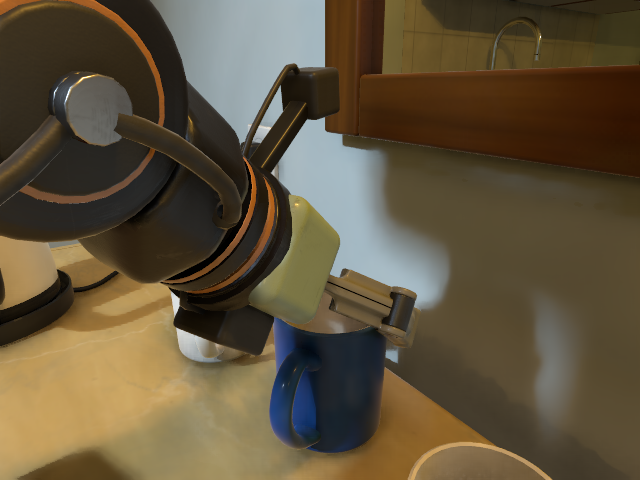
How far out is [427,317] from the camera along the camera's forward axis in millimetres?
416

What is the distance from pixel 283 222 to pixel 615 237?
0.207 meters

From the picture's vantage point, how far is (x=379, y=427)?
0.326m

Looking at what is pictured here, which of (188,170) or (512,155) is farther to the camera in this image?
(512,155)

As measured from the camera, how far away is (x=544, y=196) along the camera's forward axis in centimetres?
29.7

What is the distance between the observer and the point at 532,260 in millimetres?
313

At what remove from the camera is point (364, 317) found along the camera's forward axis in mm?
236

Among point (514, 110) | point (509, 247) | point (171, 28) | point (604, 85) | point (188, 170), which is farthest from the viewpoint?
point (171, 28)

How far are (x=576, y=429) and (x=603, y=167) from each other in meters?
0.186

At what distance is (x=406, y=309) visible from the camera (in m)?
0.237

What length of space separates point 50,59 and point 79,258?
2.079ft

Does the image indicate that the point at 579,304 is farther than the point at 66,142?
Yes

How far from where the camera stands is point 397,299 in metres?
0.239

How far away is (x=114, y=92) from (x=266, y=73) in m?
0.541

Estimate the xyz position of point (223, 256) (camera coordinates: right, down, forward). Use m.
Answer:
(-0.036, 0.006, 0.166)

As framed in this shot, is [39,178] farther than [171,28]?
No

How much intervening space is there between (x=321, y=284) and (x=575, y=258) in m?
0.180

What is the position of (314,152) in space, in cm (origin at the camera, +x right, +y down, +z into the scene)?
(-0.7, -10.6, 53.3)

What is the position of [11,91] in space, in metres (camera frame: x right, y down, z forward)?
(-0.062, -0.030, 0.089)

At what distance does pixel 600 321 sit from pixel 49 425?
0.392 meters

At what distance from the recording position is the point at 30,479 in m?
0.284

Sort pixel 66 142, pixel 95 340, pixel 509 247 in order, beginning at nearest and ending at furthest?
1. pixel 66 142
2. pixel 509 247
3. pixel 95 340

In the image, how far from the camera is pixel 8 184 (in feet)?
0.288
